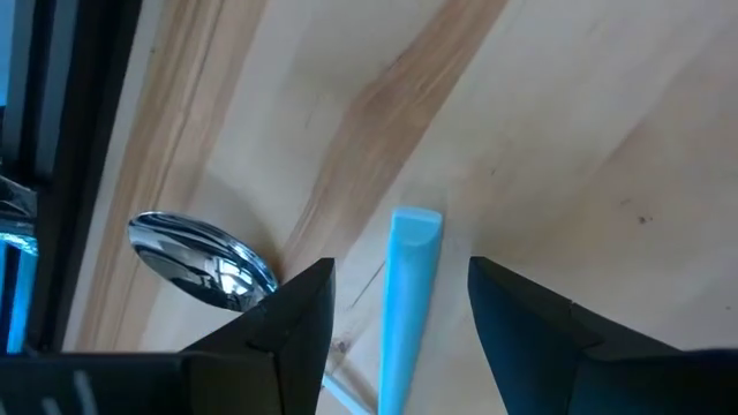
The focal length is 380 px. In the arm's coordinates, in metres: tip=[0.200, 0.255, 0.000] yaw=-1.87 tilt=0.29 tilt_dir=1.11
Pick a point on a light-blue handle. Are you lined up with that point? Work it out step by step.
Light-blue handle: pixel (413, 248)
Spot straight below the gripper: (406, 275)
Error right in the image ≈ 0.002 m
Error up in the image ≈ 0.010 m
Image right, in the arm's axes = (cos(yaw), sin(yaw)) = (cos(-1.87), sin(-1.87)) = (-0.295, -0.956)
Image up, in the arm's axes = (-sin(yaw), cos(yaw)) = (0.956, -0.295)
Move = error right × image right + error up × image up = 0.002 × (-0.295, -0.956) + 0.010 × (0.956, -0.295) = (0.009, -0.005) m
Goal = tip + move = (0.200, 0.255) + (0.009, -0.005) = (0.209, 0.250) m
Distance to move = √(0.009² + (-0.005)²) = 0.010 m
Lined up (within 0.02 m)? 0.010 < 0.02, so yes
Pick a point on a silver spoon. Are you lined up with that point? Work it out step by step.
Silver spoon: pixel (193, 254)
Spot straight below the gripper: (406, 275)
Error right in the image ≈ -0.069 m
Error up in the image ≈ 0.002 m
Image right, in the arm's axes = (cos(yaw), sin(yaw)) = (cos(-1.87), sin(-1.87)) = (-0.295, -0.956)
Image up, in the arm's axes = (-sin(yaw), cos(yaw)) = (0.956, -0.295)
Move = error right × image right + error up × image up = -0.069 × (-0.295, -0.956) + 0.002 × (0.956, -0.295) = (0.022, 0.065) m
Goal = tip + move = (0.200, 0.255) + (0.022, 0.065) = (0.222, 0.320) m
Distance to move = √(0.022² + 0.065²) = 0.069 m
Lined up (within 0.02 m)? 0.069 ≥ 0.02, so no
